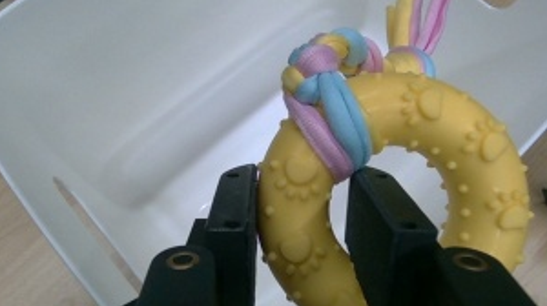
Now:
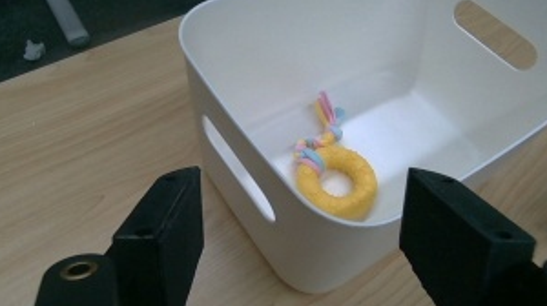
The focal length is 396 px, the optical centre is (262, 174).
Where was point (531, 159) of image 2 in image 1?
hidden
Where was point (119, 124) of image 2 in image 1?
out of view
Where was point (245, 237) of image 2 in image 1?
hidden
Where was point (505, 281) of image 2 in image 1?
on the gripper
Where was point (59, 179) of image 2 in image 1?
out of view
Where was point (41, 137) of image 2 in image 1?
out of view
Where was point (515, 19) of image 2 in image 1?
out of view
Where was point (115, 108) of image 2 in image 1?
out of view
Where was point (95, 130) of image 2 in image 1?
out of view
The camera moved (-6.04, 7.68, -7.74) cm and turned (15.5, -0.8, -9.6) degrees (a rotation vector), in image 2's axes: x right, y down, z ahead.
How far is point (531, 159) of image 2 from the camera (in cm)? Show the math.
In image 1: hidden, so can't triangulate
Depth ≈ 39.1 cm
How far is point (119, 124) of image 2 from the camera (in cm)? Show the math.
In image 1: out of view, so can't triangulate
Depth ≈ 37.7 cm
